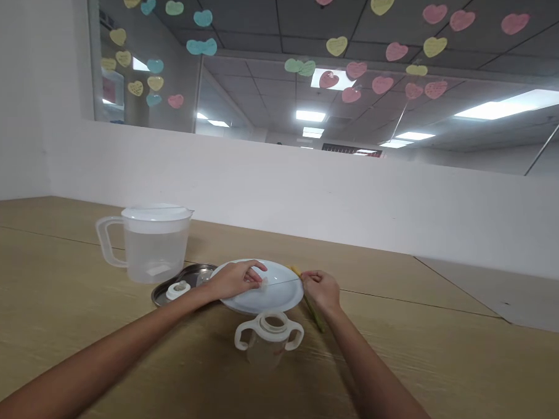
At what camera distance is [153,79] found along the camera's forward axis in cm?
76.4

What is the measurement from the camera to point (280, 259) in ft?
2.381

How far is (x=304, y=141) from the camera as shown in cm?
567.8

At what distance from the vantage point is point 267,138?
505.7 centimetres

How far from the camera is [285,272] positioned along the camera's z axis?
47.5 centimetres

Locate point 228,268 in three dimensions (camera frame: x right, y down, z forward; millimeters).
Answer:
(-88, 133, 330)

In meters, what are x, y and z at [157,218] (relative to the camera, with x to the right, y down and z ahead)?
(-0.257, 0.025, 0.395)

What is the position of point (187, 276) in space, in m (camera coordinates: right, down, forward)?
(-0.236, 0.229, 0.487)

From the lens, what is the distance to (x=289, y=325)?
11.30 inches

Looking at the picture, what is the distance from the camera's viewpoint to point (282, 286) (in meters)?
0.453

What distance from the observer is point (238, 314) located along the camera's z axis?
38.8 cm

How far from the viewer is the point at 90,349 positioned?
20.5cm
